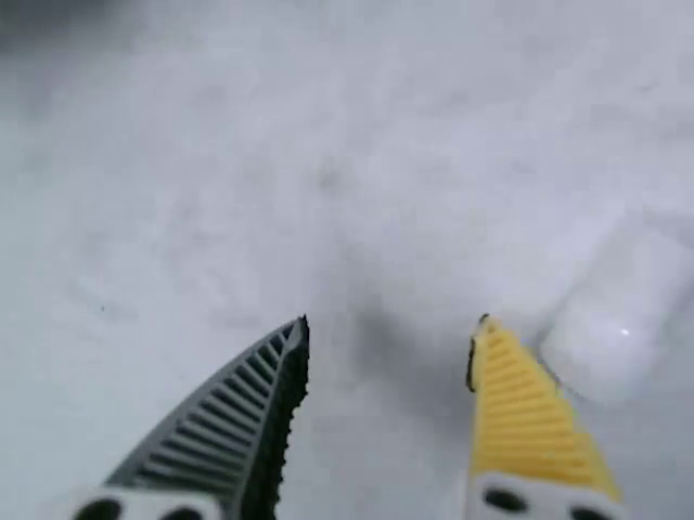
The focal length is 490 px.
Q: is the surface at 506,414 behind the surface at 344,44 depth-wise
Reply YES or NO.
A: NO
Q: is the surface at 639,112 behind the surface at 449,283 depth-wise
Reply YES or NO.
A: NO
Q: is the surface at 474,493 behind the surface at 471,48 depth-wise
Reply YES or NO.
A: NO
